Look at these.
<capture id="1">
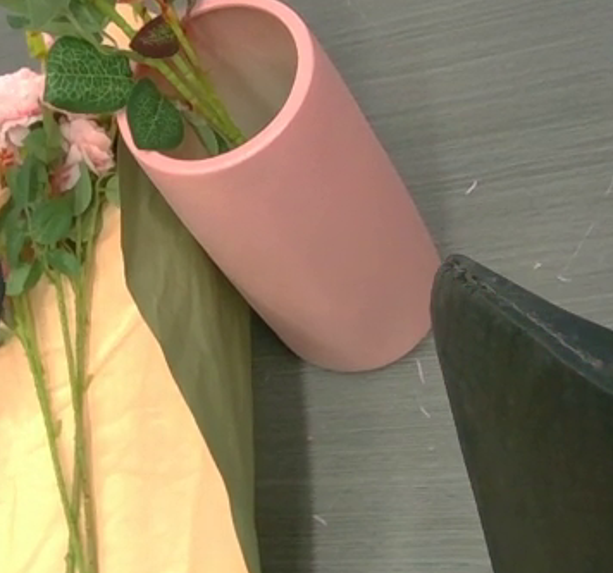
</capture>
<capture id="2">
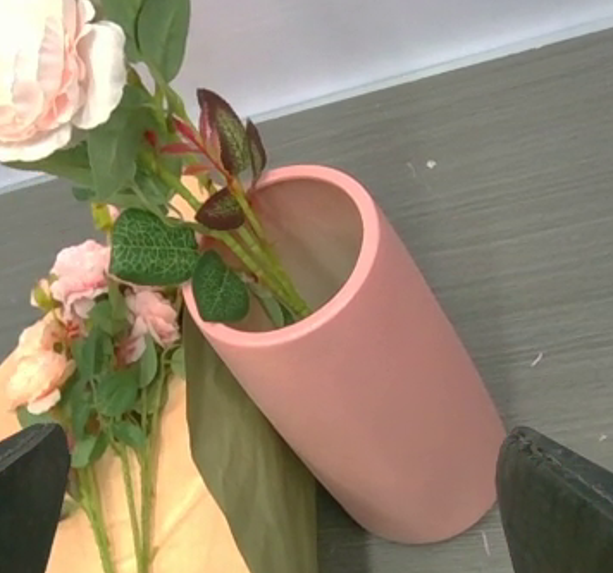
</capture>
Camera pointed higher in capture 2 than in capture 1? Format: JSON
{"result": "yes"}

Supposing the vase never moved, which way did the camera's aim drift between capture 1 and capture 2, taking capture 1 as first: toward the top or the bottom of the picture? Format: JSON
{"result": "the top"}

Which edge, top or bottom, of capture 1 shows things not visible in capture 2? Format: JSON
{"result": "bottom"}

